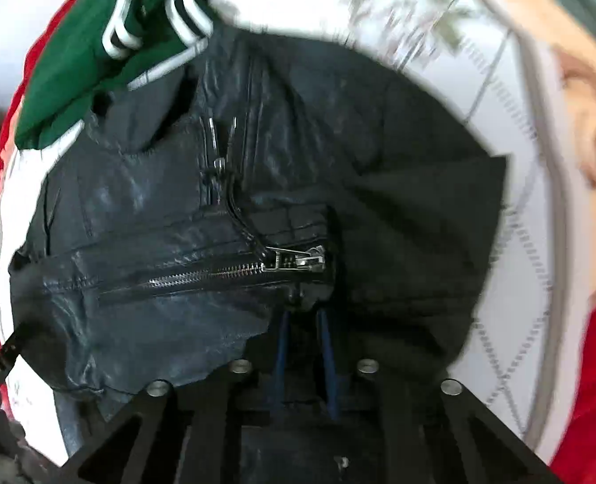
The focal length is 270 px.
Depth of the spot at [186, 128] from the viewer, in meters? 0.174 m
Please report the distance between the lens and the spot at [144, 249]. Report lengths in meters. 0.178 m
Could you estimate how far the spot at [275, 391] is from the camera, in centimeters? 6.9 cm
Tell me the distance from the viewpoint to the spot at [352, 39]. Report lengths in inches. 7.1 in
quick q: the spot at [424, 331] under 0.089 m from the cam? no
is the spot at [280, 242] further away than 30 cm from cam no
